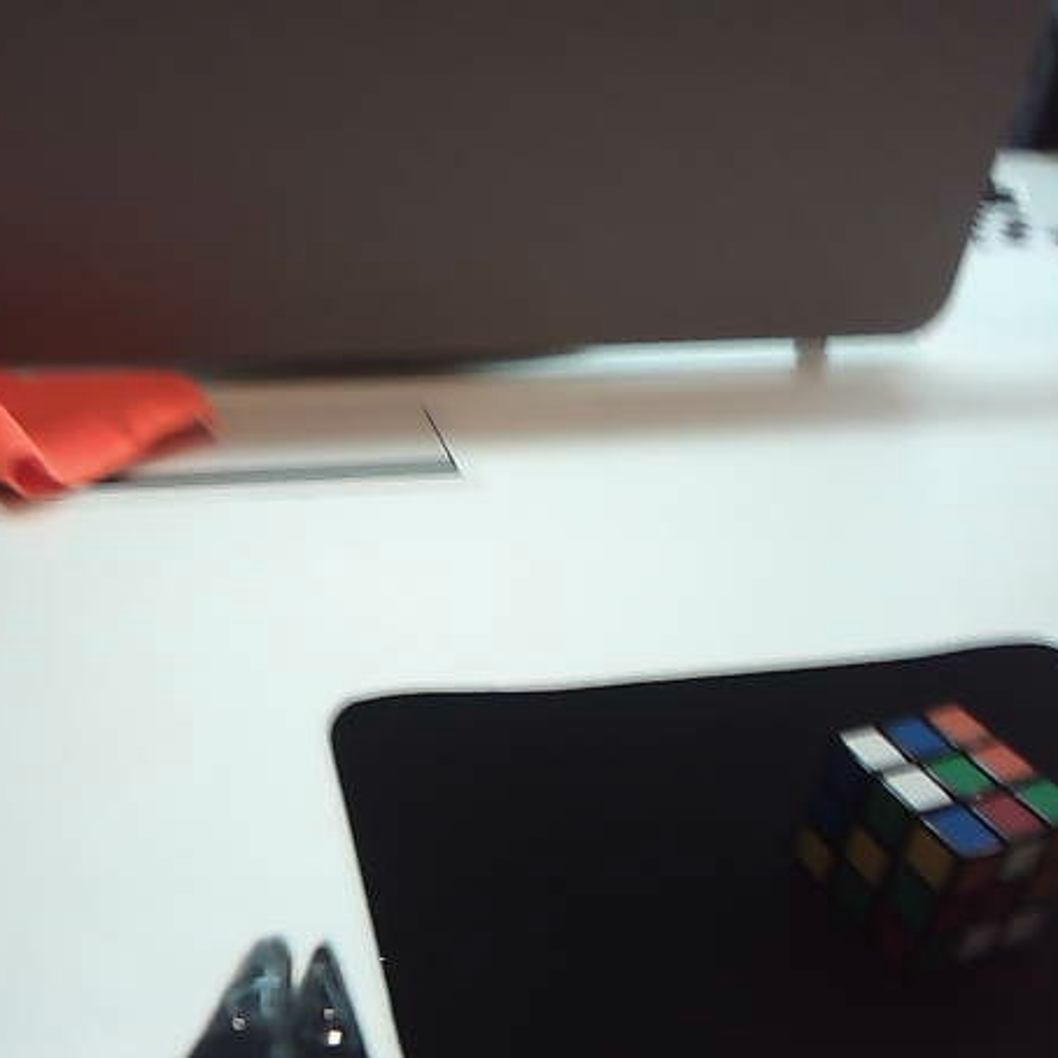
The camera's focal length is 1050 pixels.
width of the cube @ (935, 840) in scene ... 3.6 inches
